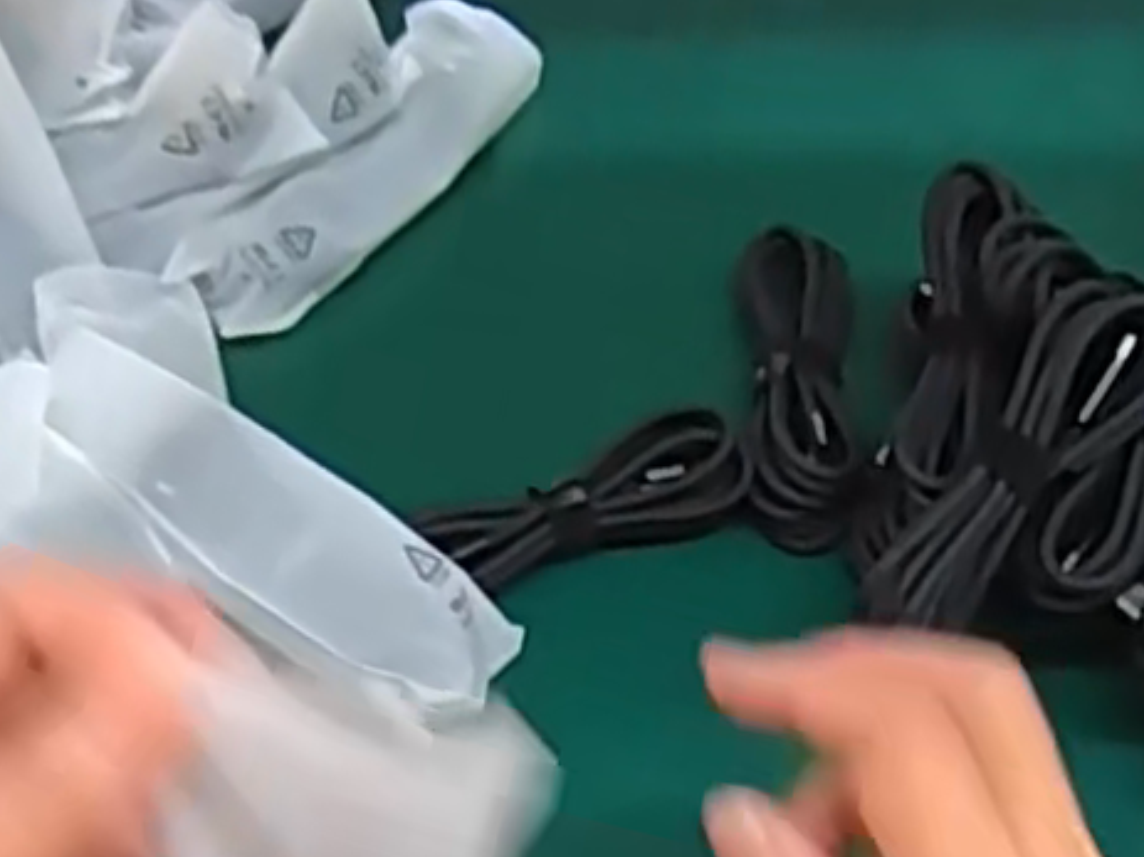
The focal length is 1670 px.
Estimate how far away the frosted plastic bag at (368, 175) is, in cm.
54.1
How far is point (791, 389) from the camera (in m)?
0.481
